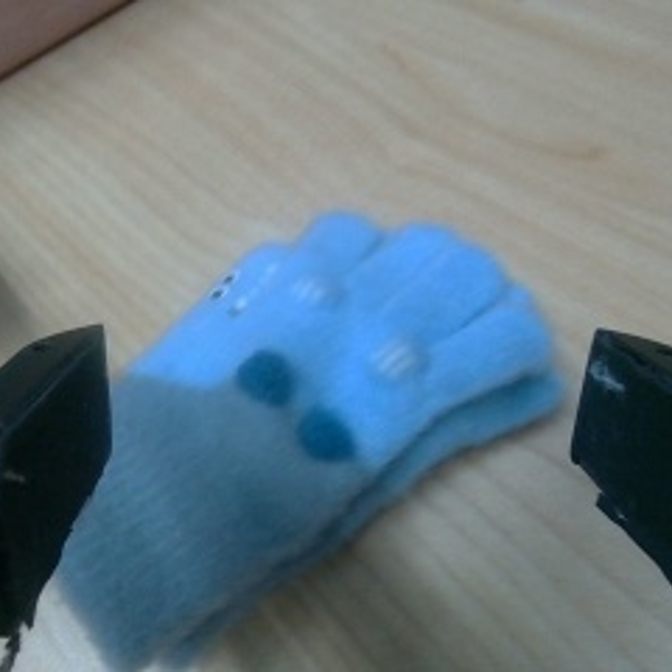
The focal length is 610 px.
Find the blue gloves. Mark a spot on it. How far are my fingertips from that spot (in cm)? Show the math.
Where the fingertips would meet: pixel (330, 371), depth ≈ 11.2 cm
Blue gloves: pixel (334, 421), depth ≈ 14.1 cm
Ahead = object depth − fingertip depth = 14.1 − 11.2 = 2.9 cm
Right of the fingertips ≈ 0.3 cm
Down from the fingertips ≈ 1.3 cm
Distance = √(ahead² + right² + down²) = √(2.9² + 0.3² + 1.3²) = 3.2 cm
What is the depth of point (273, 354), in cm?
14.7
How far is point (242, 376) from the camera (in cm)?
14.5
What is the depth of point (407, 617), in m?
0.136
